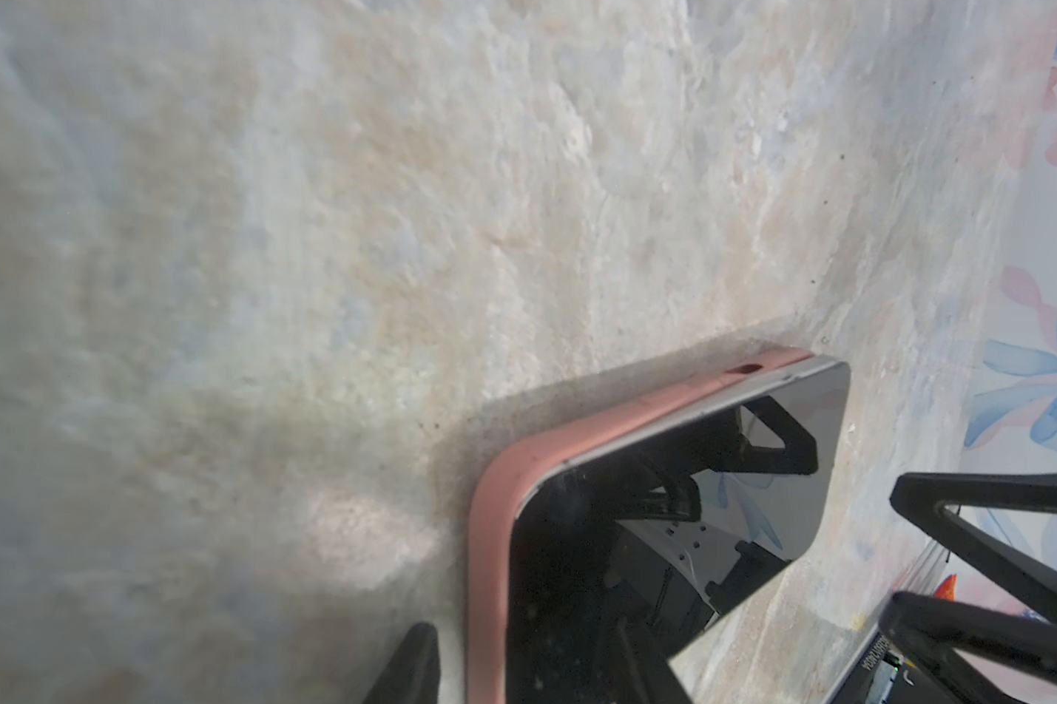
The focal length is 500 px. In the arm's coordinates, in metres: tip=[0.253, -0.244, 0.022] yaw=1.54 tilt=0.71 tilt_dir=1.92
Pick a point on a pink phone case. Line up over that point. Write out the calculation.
Pink phone case: pixel (487, 599)
Spot straight below the gripper: (514, 642)
Offset right in the picture ≈ -0.004 m
Offset up in the picture ≈ 0.009 m
Picture right, in the arm's axes = (cos(yaw), sin(yaw)) = (cos(1.54), sin(1.54)) = (0.031, 1.000)
Picture up, in the arm's axes = (-sin(yaw), cos(yaw)) = (-1.000, 0.031)
Move = offset right × picture right + offset up × picture up = -0.004 × (0.031, 1.000) + 0.009 × (-1.000, 0.031) = (-0.009, -0.004) m
Goal = tip + move = (0.253, -0.244) + (-0.009, -0.004) = (0.244, -0.248) m
Distance to move = √((-0.009)² + (-0.004)²) = 0.010 m
Lined up to begin with (within 0.02 m)? 0.010 < 0.02, so yes
